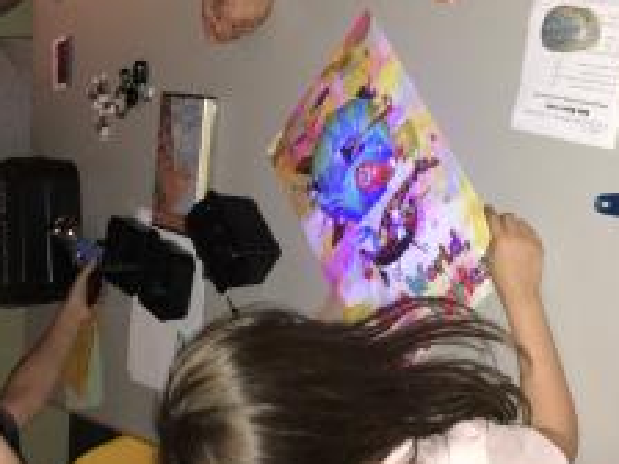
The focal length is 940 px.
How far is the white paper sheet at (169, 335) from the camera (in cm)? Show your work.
Opposite edges: (189, 239), (138, 386)
Actual size ≈ 27.5 cm
Size in the image = √((189 - 138)² + (386 - 239)²) = 156 px
Depth = focal length × actual size / size in the image = 940 × 27.5 / 156 = 165.7 cm
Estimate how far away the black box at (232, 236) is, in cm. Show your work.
Opposite edges: (208, 192), (255, 286)
Actual size ≈ 16.2 cm
Size in the image = √((255 - 208)² + (286 - 192)²) = 105 px
Depth = focal length × actual size / size in the image = 940 × 16.2 / 105 = 145.0 cm
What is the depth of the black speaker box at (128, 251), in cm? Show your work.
Opposite edges: (138, 220), (116, 289)
Actual size ≈ 12.9 cm
Size in the image = √((138 - 116)² + (289 - 220)²) = 72 px
Depth = focal length × actual size / size in the image = 940 × 12.9 / 72 = 168.4 cm
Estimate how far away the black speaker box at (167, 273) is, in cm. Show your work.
Opposite edges: (180, 242), (158, 320)
Actual size ≈ 13.8 cm
Size in the image = √((180 - 158)² + (320 - 242)²) = 81 px
Depth = focal length × actual size / size in the image = 940 × 13.8 / 81 = 160.1 cm
